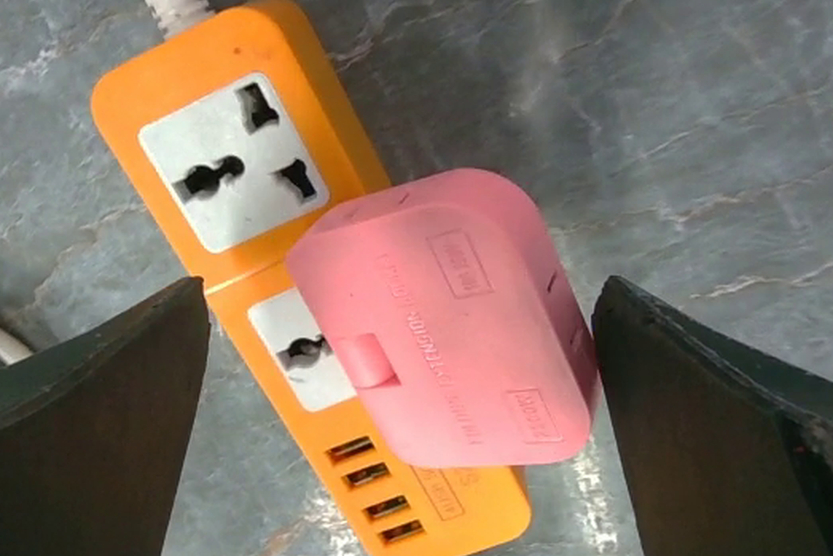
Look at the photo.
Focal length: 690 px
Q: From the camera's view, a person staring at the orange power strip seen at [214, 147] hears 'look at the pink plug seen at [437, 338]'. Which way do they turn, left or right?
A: Right.
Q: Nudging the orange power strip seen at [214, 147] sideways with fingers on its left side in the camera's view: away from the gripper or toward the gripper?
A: Toward the gripper.
